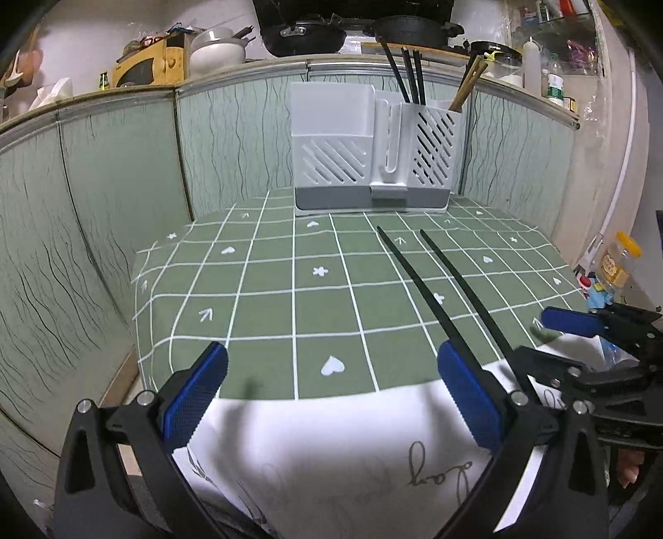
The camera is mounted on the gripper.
How far from the camera would you say the surface at (x=460, y=317) is? Use a full sentence.
Judging by eye, the surface at (x=460, y=317) is 188 millimetres from the camera.

what depth is the white cloth at (x=331, y=456) at
Use a full sentence.
Along the camera's viewing axis, the white cloth at (x=331, y=456) is 106 millimetres out.

What distance separates the surface at (x=325, y=197) from the camera? Use a full sentence.
Judging by eye, the surface at (x=325, y=197) is 333 millimetres from the camera.

Estimate the camera's range to the surface at (x=280, y=353). Use a full sentence.
In this image, the depth of the surface at (x=280, y=353) is roughly 163 millimetres.

Estimate the true distance between the surface at (x=198, y=221) and the white cloth at (x=331, y=456). Use a full sentence.
The direct distance between the surface at (x=198, y=221) and the white cloth at (x=331, y=456) works out to 342 millimetres.

How far back from the lens is the surface at (x=198, y=221)? Use a full sentence.
The distance from the camera to the surface at (x=198, y=221) is 331 millimetres.

From the surface at (x=460, y=317), how far is the surface at (x=280, y=353)? Use a full sentence.
The estimated distance from the surface at (x=280, y=353) to the surface at (x=460, y=317) is 143 millimetres.

How much extra distance from the camera does the surface at (x=249, y=326) have compared with the surface at (x=384, y=416)? Use a full sentence.
The depth of the surface at (x=249, y=326) minus the depth of the surface at (x=384, y=416) comes out to 56 millimetres.

